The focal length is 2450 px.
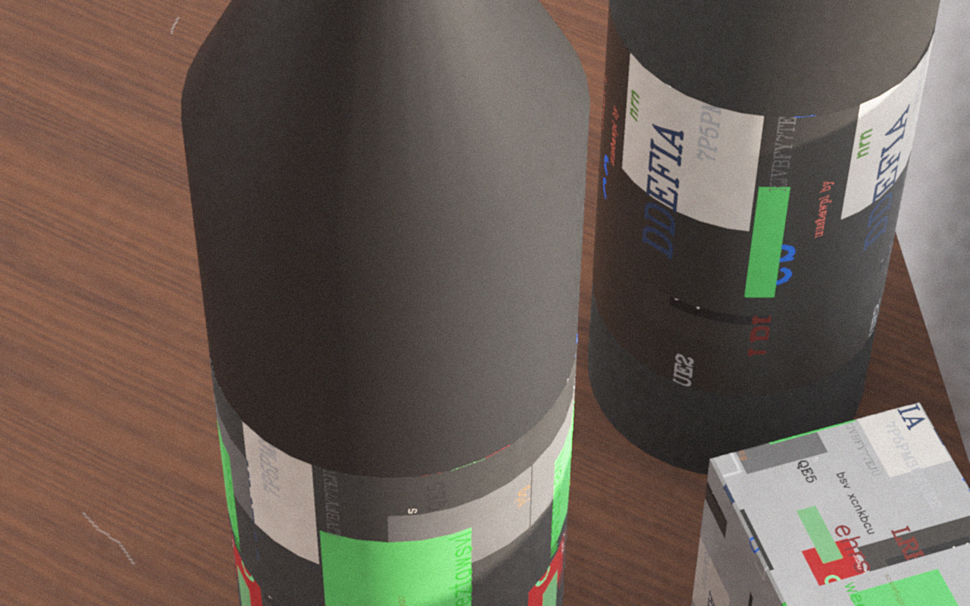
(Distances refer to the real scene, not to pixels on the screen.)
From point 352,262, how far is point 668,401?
0.25 meters

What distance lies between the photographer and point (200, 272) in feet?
1.82

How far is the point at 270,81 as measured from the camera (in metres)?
0.49

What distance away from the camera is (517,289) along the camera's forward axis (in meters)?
0.52

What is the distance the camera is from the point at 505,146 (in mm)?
500

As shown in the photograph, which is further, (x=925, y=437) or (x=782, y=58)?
(x=925, y=437)

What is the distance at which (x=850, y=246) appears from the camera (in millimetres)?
683

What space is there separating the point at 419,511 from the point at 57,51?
0.36 metres

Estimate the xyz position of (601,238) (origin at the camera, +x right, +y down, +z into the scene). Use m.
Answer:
(0.034, -0.019, 0.720)

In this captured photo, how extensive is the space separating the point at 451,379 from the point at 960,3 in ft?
0.86

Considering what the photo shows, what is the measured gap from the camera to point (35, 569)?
28.63 inches

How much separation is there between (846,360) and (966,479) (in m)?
0.06

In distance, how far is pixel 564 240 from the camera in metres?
0.53

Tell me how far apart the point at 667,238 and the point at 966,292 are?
0.11 metres

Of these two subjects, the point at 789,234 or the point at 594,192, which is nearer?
the point at 789,234

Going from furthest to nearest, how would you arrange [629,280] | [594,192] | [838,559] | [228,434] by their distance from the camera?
[594,192] > [629,280] > [838,559] > [228,434]

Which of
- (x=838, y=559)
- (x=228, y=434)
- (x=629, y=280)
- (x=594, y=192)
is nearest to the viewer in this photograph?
(x=228, y=434)

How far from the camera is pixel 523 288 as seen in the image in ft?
1.72

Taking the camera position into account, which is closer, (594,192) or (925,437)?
(925,437)

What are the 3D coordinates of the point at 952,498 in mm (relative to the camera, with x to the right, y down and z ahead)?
(125, 52, 656)

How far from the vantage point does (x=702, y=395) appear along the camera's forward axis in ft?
2.38

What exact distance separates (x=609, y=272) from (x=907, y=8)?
0.14m

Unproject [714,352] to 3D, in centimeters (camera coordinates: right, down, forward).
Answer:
(6.6, 1.4, 70.8)
